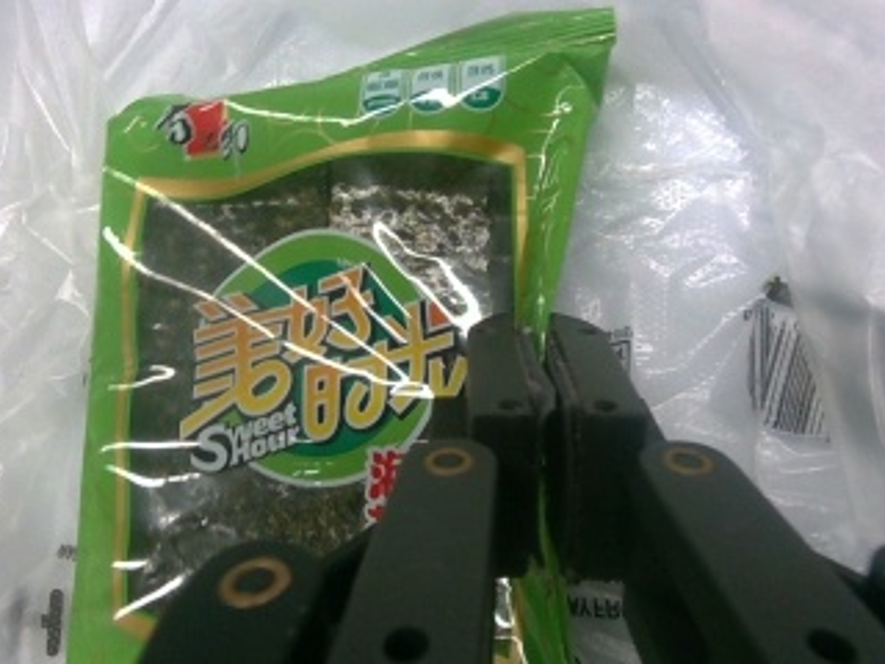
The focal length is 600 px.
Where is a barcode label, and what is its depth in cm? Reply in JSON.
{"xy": [781, 366], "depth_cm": 10.8}
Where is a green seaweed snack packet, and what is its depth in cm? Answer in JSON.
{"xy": [311, 344], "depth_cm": 10.7}
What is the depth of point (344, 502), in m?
0.10
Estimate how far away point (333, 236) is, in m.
0.11
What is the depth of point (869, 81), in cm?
11.2
